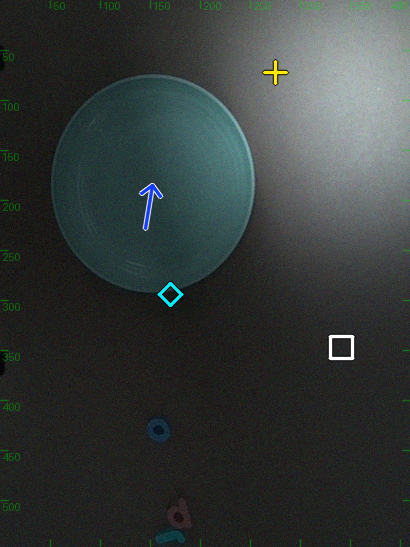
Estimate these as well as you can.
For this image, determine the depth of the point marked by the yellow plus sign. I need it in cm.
40.7
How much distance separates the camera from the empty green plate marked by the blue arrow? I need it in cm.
44.4
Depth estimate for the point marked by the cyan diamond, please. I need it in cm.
46.2
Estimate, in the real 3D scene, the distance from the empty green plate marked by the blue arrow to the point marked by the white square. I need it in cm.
22.7
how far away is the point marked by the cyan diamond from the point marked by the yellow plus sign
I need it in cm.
22.5
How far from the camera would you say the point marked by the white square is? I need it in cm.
43.4
